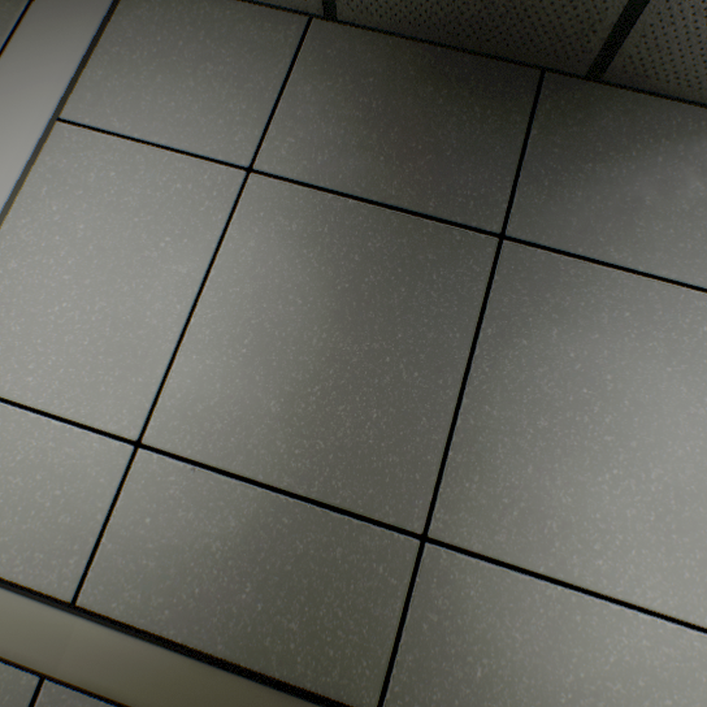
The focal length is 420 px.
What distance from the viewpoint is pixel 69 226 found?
1490 millimetres

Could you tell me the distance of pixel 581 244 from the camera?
54.1 inches

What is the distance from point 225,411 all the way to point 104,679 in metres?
0.76

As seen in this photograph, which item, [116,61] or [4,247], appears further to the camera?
[116,61]

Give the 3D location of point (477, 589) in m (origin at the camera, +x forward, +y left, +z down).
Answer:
(1.18, -0.36, 0.68)

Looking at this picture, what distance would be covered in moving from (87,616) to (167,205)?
4.22 feet

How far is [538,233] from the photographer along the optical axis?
4.56 ft

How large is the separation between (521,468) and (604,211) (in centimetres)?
92

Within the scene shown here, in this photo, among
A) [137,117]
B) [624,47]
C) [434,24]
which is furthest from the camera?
[137,117]

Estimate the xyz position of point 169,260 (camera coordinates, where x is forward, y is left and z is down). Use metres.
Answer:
(1.44, 0.63, -0.32)

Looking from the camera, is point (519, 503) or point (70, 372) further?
point (70, 372)

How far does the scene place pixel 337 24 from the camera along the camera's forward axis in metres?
1.61

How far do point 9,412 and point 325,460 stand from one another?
3.35ft

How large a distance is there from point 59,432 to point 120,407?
0.20 meters

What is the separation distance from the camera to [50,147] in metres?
1.56

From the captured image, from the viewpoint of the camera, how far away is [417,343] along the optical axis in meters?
1.34

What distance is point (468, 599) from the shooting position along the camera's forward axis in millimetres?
1181

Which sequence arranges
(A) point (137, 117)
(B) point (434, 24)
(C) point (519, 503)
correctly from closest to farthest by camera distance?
(C) point (519, 503)
(B) point (434, 24)
(A) point (137, 117)

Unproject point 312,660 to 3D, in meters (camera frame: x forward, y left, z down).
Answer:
(1.17, 0.11, 0.86)

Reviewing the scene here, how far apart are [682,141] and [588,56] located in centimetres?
45

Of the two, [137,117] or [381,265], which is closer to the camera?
[381,265]

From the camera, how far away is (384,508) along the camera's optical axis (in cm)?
124

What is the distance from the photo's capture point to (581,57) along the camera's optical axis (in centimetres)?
141
